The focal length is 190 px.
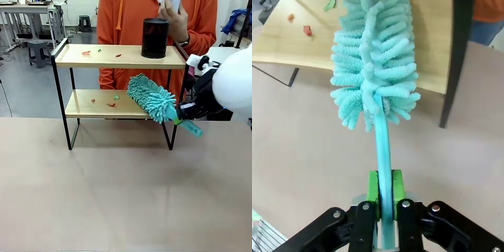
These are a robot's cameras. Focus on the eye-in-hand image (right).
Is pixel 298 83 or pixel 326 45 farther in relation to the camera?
pixel 298 83

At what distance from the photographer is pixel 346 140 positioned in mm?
398

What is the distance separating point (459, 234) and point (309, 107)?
432mm

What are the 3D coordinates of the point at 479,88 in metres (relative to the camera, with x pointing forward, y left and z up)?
(0.334, -0.198, 0.074)

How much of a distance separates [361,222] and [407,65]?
0.112 metres

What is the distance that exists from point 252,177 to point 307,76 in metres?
0.336

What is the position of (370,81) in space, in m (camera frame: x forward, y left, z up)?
(0.137, 0.005, 0.032)

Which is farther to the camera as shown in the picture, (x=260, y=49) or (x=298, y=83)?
(x=298, y=83)

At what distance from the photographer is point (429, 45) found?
0.205 metres

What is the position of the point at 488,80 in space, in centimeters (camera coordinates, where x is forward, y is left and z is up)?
(33.0, -22.0, 9.0)

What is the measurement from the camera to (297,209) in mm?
398

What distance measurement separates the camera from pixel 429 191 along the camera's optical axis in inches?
12.71

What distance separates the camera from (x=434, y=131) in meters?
0.345

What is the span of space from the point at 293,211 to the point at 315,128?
0.214 metres

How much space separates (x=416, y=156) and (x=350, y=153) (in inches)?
5.28

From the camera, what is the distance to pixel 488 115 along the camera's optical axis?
31.8 cm

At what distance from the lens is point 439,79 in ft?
0.633

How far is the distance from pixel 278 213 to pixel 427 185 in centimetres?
37.6

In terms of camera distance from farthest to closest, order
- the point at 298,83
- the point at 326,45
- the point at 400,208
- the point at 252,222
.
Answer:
1. the point at 252,222
2. the point at 298,83
3. the point at 326,45
4. the point at 400,208

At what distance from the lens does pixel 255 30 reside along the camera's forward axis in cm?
60.8

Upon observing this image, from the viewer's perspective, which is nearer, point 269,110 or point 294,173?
point 294,173

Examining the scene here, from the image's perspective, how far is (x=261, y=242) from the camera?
533 millimetres

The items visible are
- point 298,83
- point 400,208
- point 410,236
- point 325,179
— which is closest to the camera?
point 410,236
